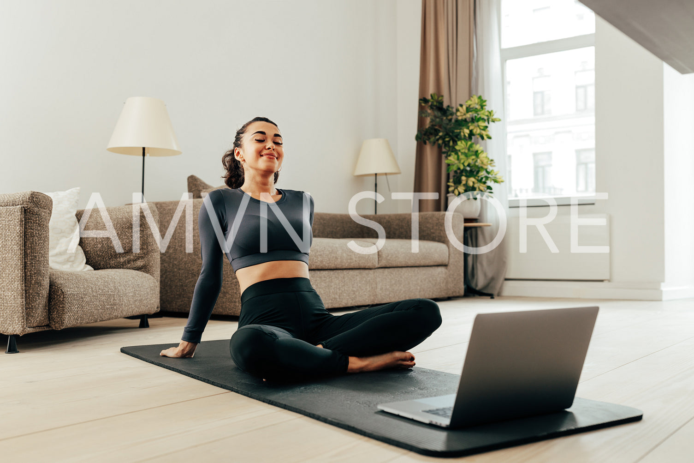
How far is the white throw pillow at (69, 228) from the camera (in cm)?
264.6
